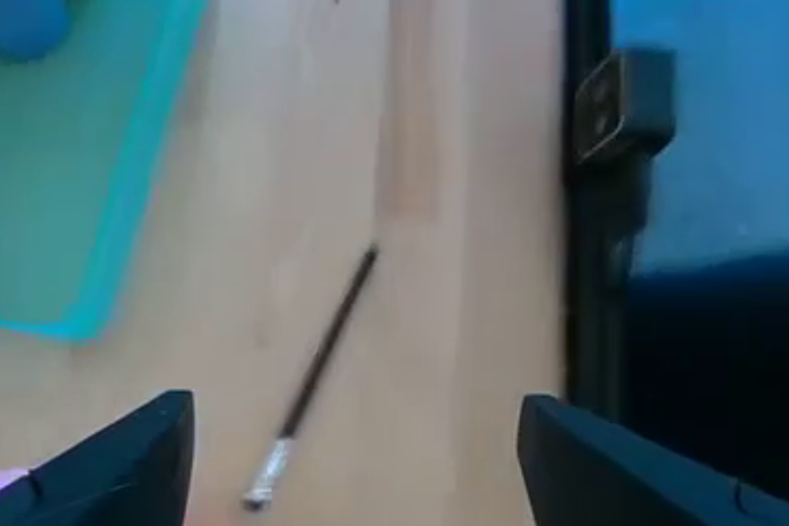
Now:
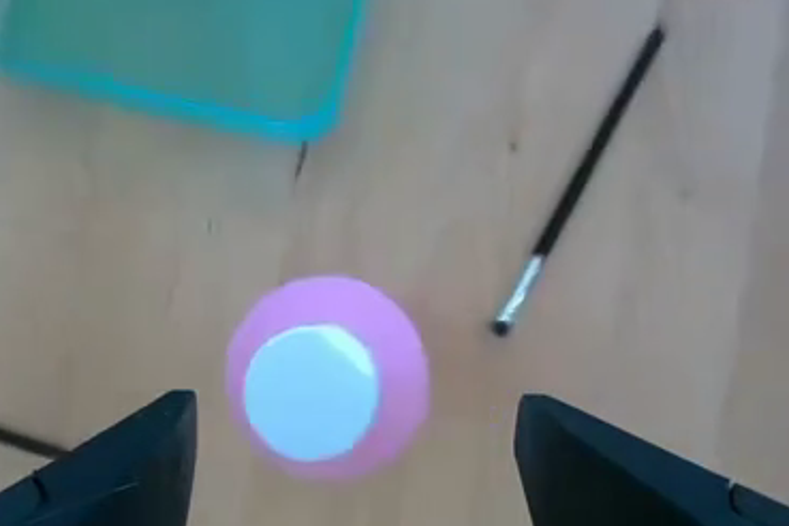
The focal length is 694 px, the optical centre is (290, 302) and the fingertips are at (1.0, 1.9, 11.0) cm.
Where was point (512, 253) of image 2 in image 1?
[261, 436]
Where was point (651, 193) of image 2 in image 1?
[375, 382]
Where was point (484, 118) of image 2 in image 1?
[235, 319]
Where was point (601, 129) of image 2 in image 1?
[332, 329]
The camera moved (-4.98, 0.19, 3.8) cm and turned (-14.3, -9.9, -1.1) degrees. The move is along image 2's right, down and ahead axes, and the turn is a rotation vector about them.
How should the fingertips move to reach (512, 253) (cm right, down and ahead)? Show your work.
Same point in image 1: (261, 436)
Lens distortion: small
Corrected for the turn = (261, 436) rotated by (14.3, 9.9, 1.1) degrees = (381, 262)
Disparity in x = 381 − 512 = -131 px
Pixels from centre = 381 − 290 = 91 px
Depth = (focal length × move right − pixels from centre × move ahead) ÷ disparity = (694 × (-4.98) − 91 × 3.8) ÷ (-131) = (-3456.12 − 345.8) ÷ (-131) = -3801.92 ÷ (-131) = 29.0 cm
Right of the camera = (x − centre x) × depth ÷ focal length = (512 − 290) × 29.0 ÷ 694 = 9.3 cm
Down from the camera = (y − centre y) × depth ÷ focal length = (253 − 302) × 29.0 ÷ 694 = -2.0 cm
Offset = (right, down, depth) − fingertips = (9.3, -2.0, 29.0) − (1.0, 1.9, 11.0) = (8.3, -3.9, 18.0) cm
Is that point where the fingertips would close? no
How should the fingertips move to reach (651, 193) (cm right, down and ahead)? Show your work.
Same point in image 1: (375, 382)
Lens distortion: small
Corrected for the turn = (375, 382) rotated by (14.3, 9.9, 1.1) degrees = (502, 210)
Disparity in x = 502 − 651 = -149 px
Pixels from centre = 502 − 290 = 212 px
Depth = (focal length × move right − pixels from centre × move ahead) ÷ disparity = (694 × (-4.98) − 212 × 3.8) ÷ (-149) = (-3456.12 − 805.6) ÷ (-149) = -4261.72 ÷ (-149) = 28.6 cm
Right of the camera = (x − centre x) × depth ÷ focal length = (651 − 290) × 28.6 ÷ 694 = 14.9 cm
Down from the camera = (y − centre y) × depth ÷ focal length = (193 − 302) × 28.6 ÷ 694 = -4.5 cm
Offset = (right, down, depth) − fingertips = (14.9, -4.5, 28.6) − (1.0, 1.9, 11.0) = (13.9, -6.4, 17.6) cm
Is that point where the fingertips would close? no
